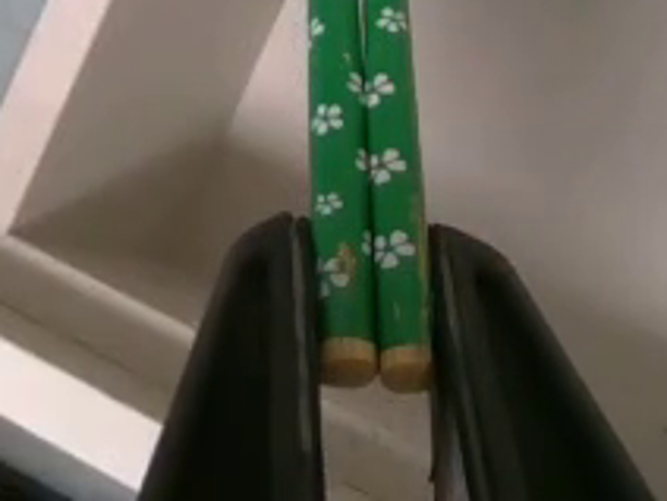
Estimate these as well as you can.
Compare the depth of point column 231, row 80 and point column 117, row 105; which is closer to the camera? Point column 117, row 105
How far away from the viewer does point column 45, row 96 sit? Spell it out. Thirty centimetres
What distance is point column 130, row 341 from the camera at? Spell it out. Twenty-eight centimetres
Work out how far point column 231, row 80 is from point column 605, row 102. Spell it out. Fifteen centimetres
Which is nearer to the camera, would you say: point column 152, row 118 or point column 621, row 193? Point column 152, row 118
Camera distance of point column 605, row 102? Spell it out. Forty-one centimetres
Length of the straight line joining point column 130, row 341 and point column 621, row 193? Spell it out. Twenty-two centimetres
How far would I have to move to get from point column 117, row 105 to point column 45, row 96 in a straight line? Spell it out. Three centimetres
